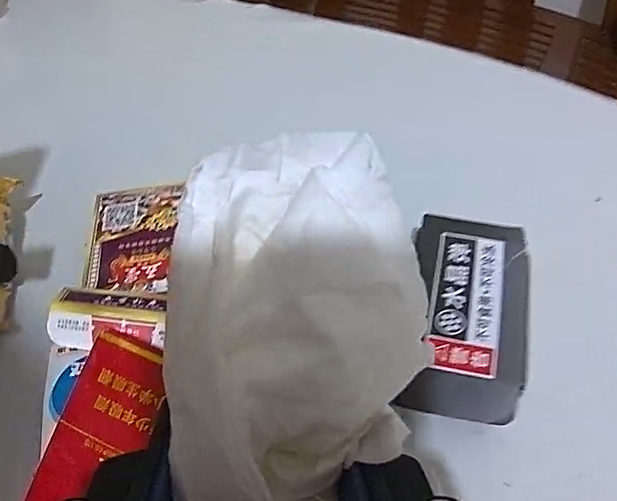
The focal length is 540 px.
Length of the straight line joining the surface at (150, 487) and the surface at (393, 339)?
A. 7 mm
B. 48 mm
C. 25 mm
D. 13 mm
B. 48 mm
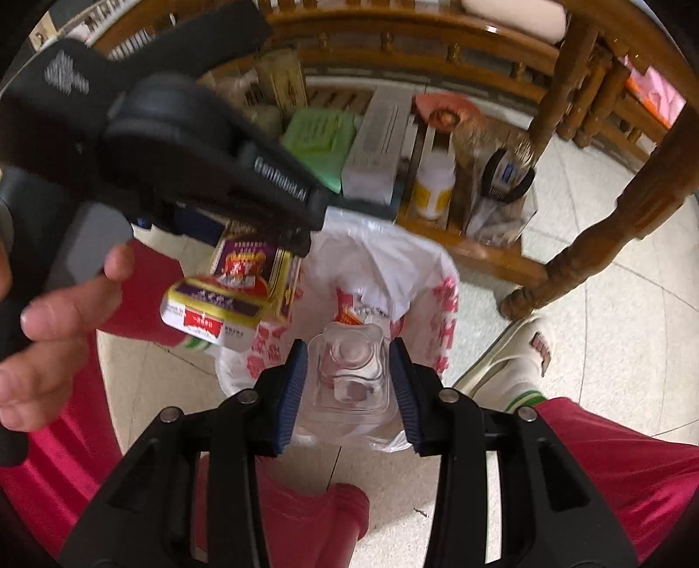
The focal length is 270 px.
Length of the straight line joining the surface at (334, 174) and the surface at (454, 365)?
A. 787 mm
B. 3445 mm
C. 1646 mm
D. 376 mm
D. 376 mm
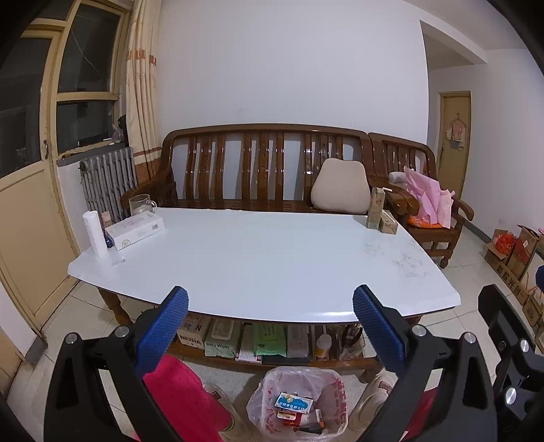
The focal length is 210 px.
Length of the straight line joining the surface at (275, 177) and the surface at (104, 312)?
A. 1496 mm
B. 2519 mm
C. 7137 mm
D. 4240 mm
A. 1496 mm
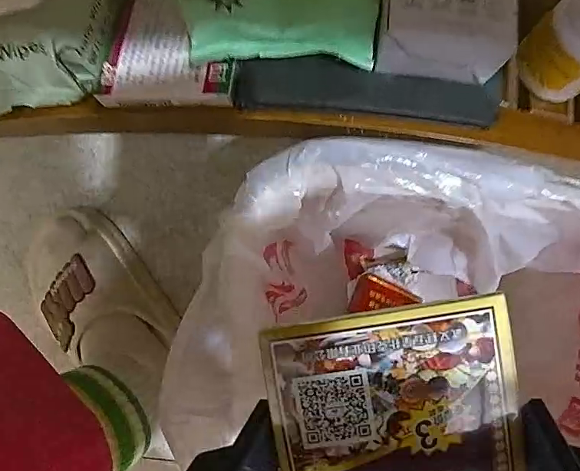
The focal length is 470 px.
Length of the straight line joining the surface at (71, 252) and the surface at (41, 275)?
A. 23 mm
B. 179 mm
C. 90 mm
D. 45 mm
D. 45 mm
